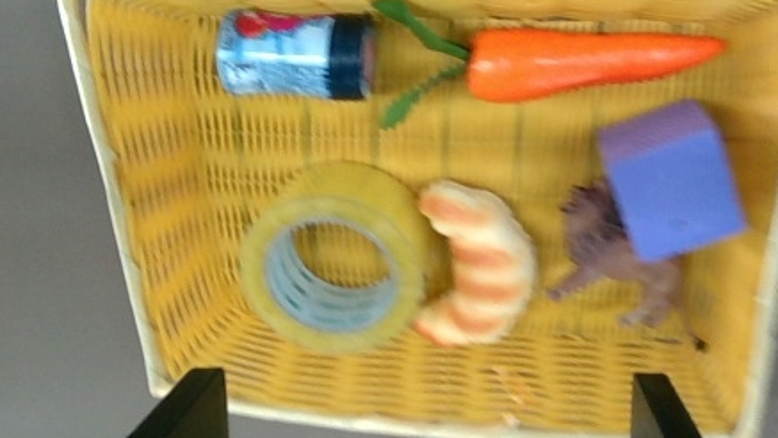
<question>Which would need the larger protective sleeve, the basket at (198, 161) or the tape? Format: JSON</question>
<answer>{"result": "the basket"}</answer>
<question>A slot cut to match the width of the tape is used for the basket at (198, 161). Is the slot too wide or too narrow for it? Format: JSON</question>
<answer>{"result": "too narrow"}</answer>
